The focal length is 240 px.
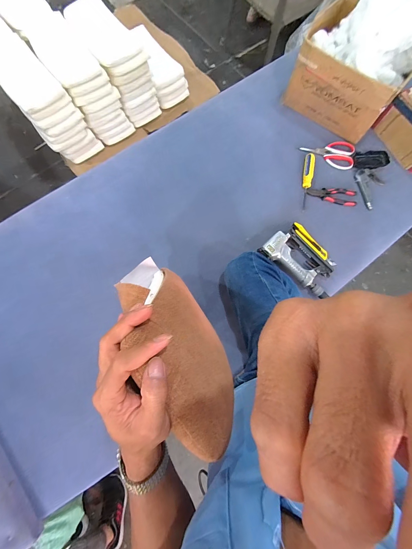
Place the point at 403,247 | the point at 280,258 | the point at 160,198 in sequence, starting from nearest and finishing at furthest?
the point at 280,258 < the point at 160,198 < the point at 403,247

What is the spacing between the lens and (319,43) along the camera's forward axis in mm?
694

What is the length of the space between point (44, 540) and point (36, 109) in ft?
5.232

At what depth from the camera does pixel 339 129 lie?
2.640 feet

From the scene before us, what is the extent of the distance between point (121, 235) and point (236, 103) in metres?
0.617

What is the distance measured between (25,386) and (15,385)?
2.2cm

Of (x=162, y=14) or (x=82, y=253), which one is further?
(x=162, y=14)

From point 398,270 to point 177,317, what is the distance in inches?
70.06

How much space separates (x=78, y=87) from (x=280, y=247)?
1.244 m

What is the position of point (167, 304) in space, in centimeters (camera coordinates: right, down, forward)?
(-5.1, 3.9, 32.2)

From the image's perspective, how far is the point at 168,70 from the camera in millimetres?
1399

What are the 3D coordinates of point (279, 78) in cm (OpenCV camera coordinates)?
(26.0, -69.3, 85.9)

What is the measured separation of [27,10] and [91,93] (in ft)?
1.800

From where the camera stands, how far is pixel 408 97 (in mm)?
712

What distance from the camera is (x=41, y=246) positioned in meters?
0.688

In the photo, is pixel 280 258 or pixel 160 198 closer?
pixel 280 258

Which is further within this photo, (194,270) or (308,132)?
(308,132)

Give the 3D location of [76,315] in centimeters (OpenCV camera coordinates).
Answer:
(-36.7, 11.7, 68.9)

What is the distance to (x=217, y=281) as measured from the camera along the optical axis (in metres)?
0.703

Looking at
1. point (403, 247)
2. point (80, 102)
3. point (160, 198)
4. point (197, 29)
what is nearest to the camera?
point (160, 198)

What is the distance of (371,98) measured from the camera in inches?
26.65

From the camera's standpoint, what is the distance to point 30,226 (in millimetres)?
701

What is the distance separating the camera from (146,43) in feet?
4.162
